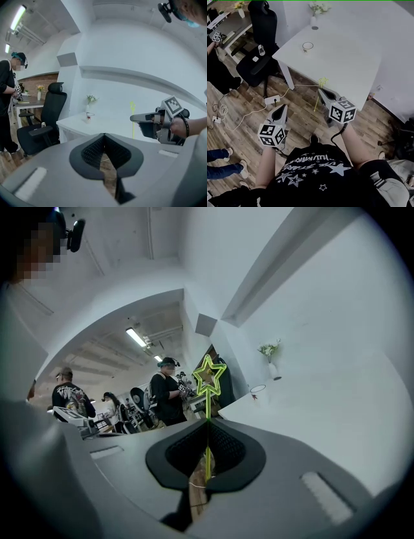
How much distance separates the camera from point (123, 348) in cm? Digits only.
318
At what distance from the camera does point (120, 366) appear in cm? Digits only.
423
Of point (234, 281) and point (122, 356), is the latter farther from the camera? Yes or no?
yes
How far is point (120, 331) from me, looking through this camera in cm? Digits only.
233
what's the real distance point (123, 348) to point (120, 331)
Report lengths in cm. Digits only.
114
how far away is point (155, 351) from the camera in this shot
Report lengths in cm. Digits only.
393
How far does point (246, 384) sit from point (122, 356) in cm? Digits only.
497
